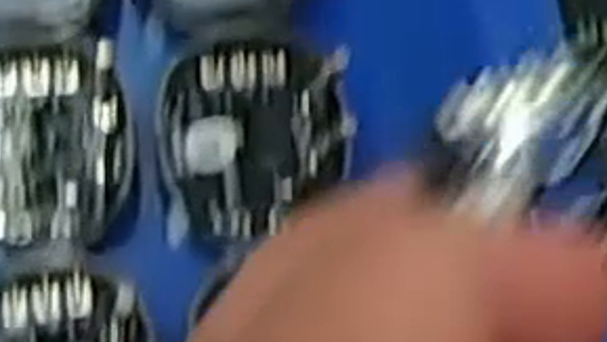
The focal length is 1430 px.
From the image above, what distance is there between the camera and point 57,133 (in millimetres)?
186

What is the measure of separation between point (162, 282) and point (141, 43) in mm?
33

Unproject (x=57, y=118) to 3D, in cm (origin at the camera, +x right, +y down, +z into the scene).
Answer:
(-3.2, -0.7, 18.6)

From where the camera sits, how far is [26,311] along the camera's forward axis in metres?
0.178

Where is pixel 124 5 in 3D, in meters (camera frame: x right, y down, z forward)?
(-0.024, -0.023, 0.194)

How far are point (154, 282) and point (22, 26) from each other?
3.9 centimetres

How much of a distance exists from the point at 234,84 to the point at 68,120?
0.074ft

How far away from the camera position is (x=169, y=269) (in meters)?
0.186

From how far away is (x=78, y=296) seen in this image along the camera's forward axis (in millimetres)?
179

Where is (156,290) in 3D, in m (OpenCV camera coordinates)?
(-0.019, 0.016, 0.184)

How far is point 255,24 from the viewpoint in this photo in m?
0.196

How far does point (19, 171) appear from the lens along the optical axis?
0.600 feet

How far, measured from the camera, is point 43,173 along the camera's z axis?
18.3 cm

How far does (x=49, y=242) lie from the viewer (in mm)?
180

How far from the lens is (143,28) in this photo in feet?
0.636
